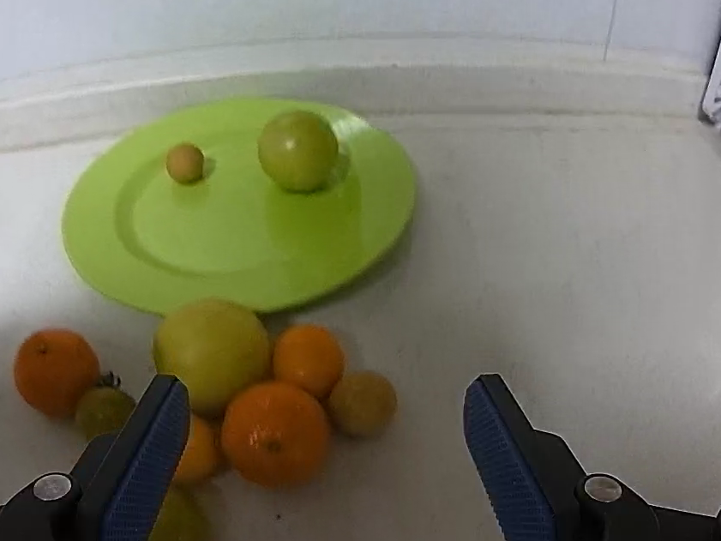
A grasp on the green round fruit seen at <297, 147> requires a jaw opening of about 0.05 metres.
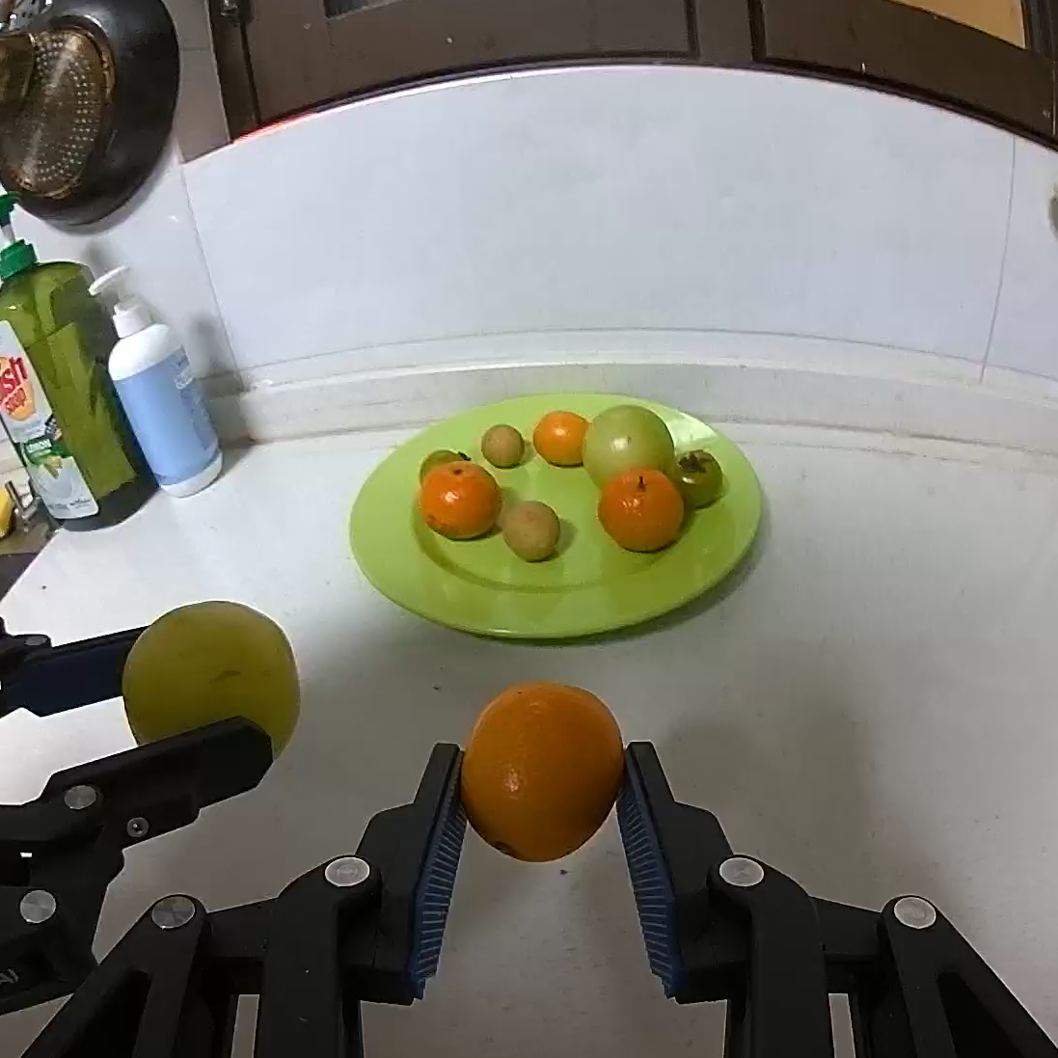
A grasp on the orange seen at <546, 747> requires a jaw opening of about 0.03 metres.
